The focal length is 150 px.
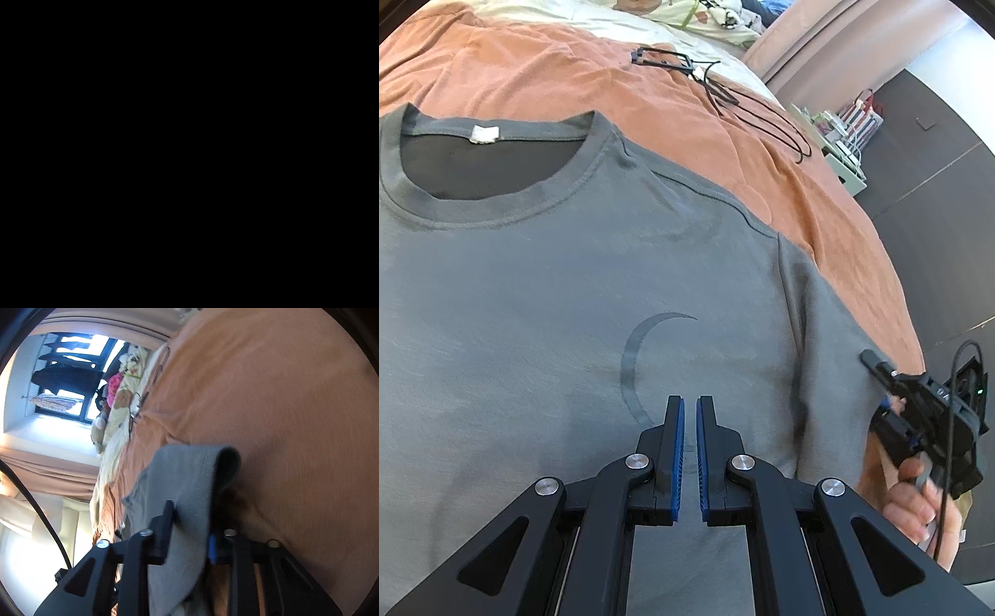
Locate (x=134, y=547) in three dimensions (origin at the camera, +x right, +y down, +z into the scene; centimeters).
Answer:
(-2.6, 3.8, 6.4)

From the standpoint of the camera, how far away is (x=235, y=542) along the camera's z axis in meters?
0.07

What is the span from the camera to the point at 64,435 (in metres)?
1.21

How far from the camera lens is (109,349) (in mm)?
1116

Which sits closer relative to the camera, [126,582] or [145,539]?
[126,582]

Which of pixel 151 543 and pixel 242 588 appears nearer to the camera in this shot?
pixel 242 588

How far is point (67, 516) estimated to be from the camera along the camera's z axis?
1.24m

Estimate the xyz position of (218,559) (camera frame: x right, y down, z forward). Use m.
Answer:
(0.015, 0.046, 0.065)

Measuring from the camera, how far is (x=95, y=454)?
131.5cm

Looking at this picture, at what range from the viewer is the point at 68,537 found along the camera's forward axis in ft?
3.58

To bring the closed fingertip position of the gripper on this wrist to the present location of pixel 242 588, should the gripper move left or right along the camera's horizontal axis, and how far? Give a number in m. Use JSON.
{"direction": "right", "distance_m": 0.019}

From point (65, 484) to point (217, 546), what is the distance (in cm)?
170.4

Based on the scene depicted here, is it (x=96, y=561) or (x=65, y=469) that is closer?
(x=96, y=561)

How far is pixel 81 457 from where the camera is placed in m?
1.22

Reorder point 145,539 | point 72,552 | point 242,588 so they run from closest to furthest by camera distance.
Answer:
point 242,588, point 145,539, point 72,552

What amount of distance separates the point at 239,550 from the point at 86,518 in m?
1.82

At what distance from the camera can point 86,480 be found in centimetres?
127.8

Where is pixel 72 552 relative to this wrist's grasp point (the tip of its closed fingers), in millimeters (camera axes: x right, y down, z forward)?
(-1147, 799, 874)

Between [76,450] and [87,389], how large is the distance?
657 millimetres

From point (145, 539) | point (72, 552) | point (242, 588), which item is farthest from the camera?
point (72, 552)

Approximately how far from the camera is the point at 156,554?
0.07 metres

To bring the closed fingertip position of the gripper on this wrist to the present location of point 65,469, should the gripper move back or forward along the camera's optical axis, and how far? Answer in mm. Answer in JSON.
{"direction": "forward", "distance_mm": 1005}

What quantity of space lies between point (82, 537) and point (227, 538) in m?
1.71

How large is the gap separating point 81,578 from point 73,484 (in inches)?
64.79

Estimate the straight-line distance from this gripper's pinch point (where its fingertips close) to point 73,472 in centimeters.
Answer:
152.9

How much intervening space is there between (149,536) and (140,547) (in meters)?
0.01

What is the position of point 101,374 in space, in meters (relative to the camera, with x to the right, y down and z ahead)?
(-0.926, -1.004, 1.198)
